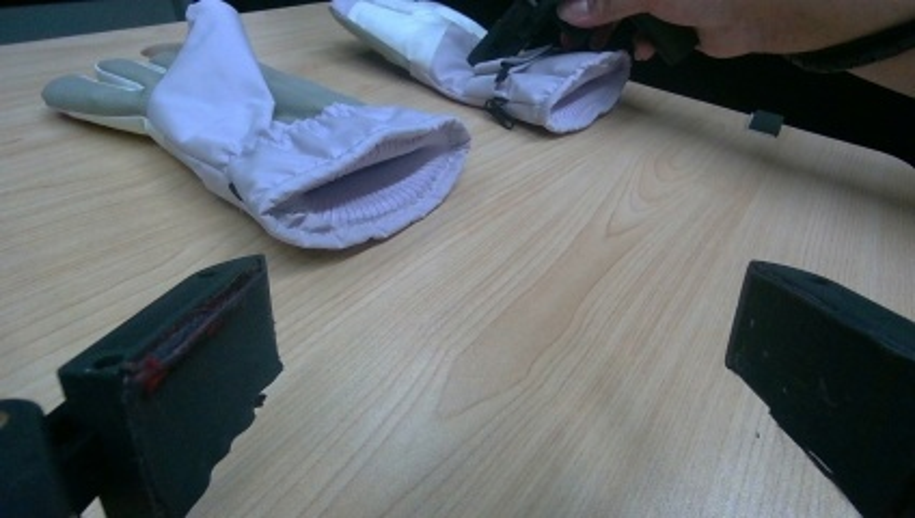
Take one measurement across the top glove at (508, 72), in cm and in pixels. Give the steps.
True span ≈ 21.9 cm
Edge pixels: (351, 31), (616, 101)
Span in pixels = sqrt((616 - 351)^2 + (101 - 31)^2) = 274 px
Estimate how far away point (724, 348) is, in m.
0.175
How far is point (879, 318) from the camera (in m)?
0.068
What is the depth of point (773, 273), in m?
0.082
